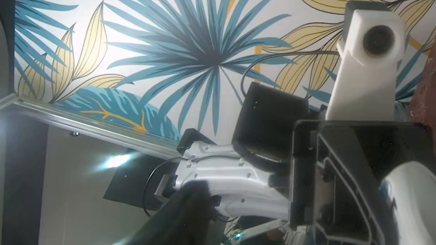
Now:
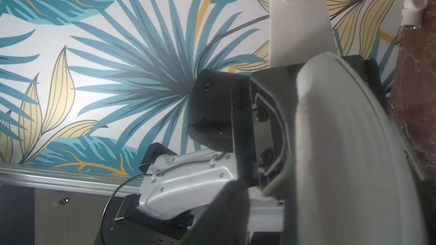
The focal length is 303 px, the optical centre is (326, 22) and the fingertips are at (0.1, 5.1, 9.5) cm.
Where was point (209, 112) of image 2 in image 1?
[256, 130]
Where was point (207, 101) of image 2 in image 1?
[255, 119]
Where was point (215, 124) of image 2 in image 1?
[258, 141]
